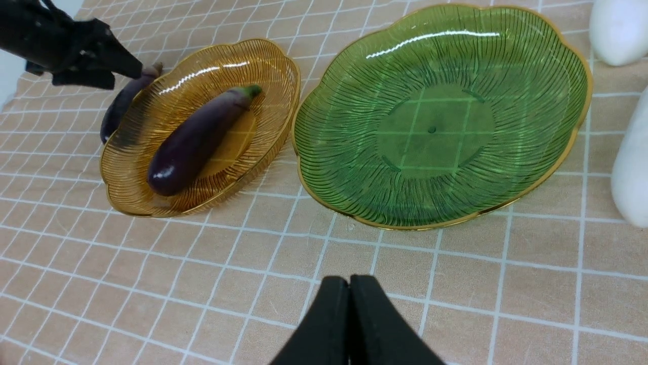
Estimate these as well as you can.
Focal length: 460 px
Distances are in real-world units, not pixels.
Length of the straight line joining pixel 432,202 and pixel 312,165?
Answer:
11.6 centimetres
Along the viewing direction, how far away is pixel 133,201?
Answer:
49.6 centimetres
Depth of pixel 432,202 from the viewer?
Answer:
37.7 centimetres
I'd like to know which is nearer the camera: pixel 269,190 or pixel 247,112.
Answer:
Pixel 269,190
Pixel 410,44 is how far from the camera?
Answer:
45.6 centimetres
Is distance camera to pixel 108,245 smaller than 100 centimetres? Answer yes or no.
Answer:
Yes
What is the depth value of pixel 312,165?
Answer:
42.5 centimetres
